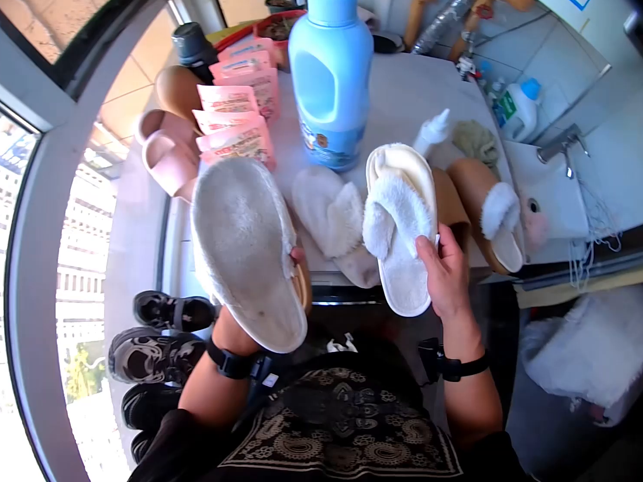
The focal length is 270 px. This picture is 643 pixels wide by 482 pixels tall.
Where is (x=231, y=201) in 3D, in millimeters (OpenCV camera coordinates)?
(-98, -44, 276)

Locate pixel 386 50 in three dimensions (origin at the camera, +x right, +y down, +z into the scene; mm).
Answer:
(196, -548, 598)

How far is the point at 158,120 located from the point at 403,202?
0.533 metres

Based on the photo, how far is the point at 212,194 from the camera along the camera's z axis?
0.883 feet

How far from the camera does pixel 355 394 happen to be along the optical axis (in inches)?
12.48

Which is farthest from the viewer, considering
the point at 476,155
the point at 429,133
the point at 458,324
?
the point at 476,155

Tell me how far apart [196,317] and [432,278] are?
458 mm

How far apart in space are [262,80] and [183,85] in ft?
0.909

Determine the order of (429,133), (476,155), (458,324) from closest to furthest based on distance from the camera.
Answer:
1. (458,324)
2. (429,133)
3. (476,155)

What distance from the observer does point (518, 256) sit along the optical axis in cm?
42.8

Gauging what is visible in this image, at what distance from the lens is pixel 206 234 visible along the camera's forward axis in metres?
0.255

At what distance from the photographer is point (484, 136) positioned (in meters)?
0.477

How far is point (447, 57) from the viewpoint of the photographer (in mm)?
589

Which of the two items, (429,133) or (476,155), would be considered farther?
(476,155)

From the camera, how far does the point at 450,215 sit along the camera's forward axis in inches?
15.33

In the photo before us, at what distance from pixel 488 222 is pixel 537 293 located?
3.590 feet

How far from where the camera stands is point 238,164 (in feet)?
0.927

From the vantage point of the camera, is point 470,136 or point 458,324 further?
point 470,136

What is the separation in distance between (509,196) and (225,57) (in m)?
0.578

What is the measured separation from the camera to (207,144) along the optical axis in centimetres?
35.3

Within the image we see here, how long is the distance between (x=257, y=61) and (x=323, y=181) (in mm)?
264

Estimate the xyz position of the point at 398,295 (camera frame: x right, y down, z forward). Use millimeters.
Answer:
(112, 79, 367)
